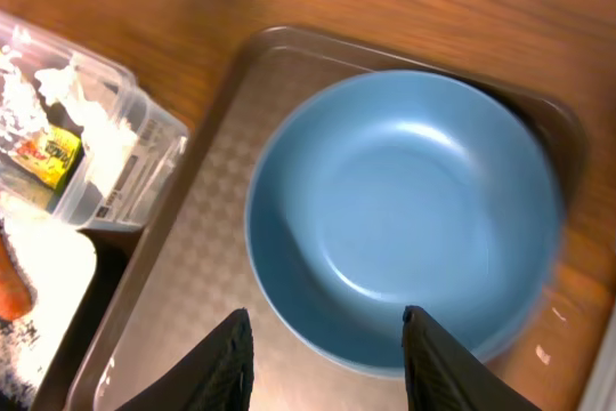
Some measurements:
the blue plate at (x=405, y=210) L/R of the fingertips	right
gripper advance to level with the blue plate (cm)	19
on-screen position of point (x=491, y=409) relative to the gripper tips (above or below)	below
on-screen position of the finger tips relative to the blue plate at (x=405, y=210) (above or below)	below
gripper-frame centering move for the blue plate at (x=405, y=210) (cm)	7 to the right, then 5 down
